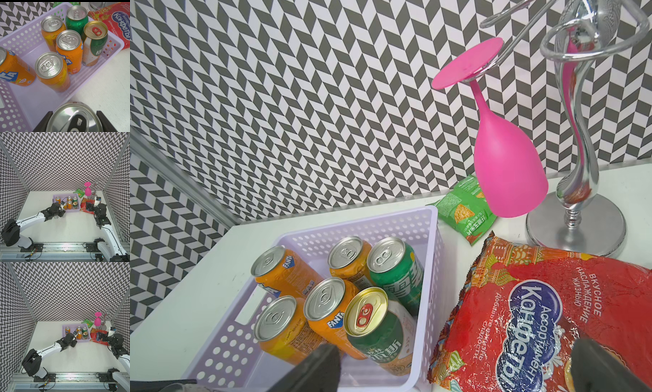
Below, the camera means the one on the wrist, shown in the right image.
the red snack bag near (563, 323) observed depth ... 0.225 m.
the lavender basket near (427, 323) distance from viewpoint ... 0.285 m.
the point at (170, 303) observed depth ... 0.664 m.
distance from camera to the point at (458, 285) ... 0.368 m.
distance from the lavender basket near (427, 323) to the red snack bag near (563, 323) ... 0.155 m.
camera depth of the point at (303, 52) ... 0.474 m.
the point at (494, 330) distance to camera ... 0.258 m.
